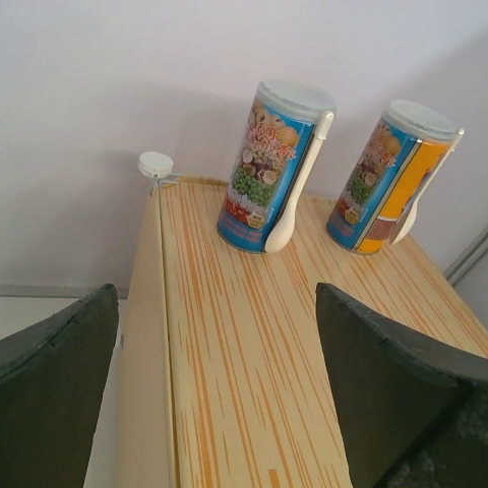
In a left-right flipped copy of this image, is the white round knob to the left or right of the gripper?

right

Does the white round knob fall inside the left half of the frame?

yes

